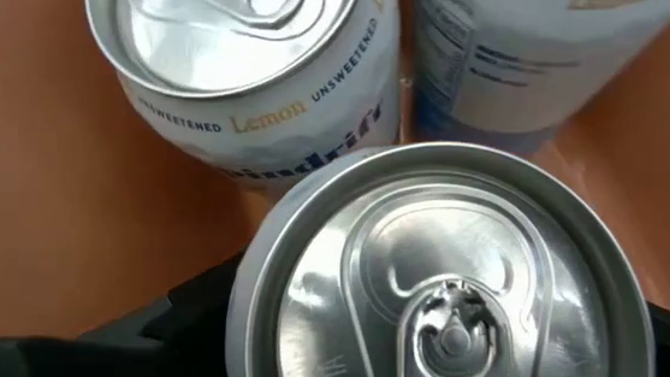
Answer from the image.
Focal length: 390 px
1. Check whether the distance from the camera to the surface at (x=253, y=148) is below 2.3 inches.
Nope
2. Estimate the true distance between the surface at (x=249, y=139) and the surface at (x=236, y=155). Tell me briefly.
Roughly 0.3 inches.
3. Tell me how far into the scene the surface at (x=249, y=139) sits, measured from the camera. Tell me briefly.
Depth: 3.1 inches.
